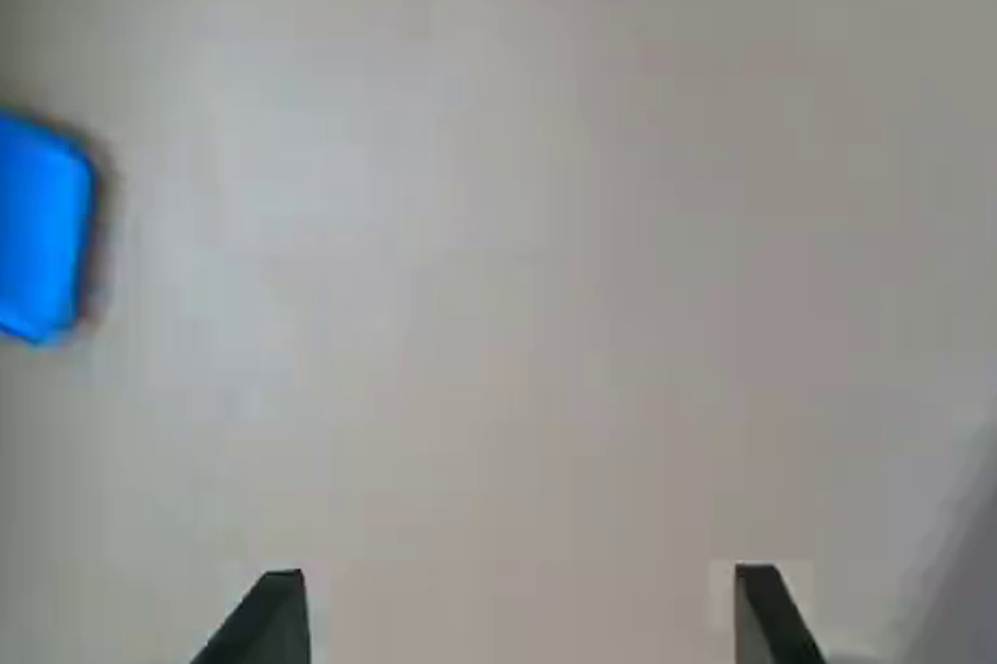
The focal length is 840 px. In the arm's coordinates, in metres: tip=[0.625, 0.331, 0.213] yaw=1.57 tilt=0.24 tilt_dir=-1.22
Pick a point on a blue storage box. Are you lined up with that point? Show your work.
Blue storage box: pixel (5, 187)
Where the gripper would land: (664, 321)
Gap right in the picture ≈ -0.316 m
Gap up in the picture ≈ 0.057 m
Picture right, in the arm's axes = (cos(yaw), sin(yaw)) = (cos(1.57), sin(1.57)) = (0.001, 1.000)
Picture up, in the arm's axes = (-sin(yaw), cos(yaw)) = (-1.000, 0.001)
Move = gap right * picture right + gap up * picture up = -0.316 * (0.001, 1.000) + 0.057 * (-1.000, 0.001) = (-0.057, -0.316) m
Goal = tip + move = (0.625, 0.331) + (-0.057, -0.316) = (0.568, 0.015) m
Distance to move = sqrt((-0.057)^2 + (-0.316)^2) = 0.321 m
Lined up (within 0.02 m)? 0.321 >= 0.02, so no
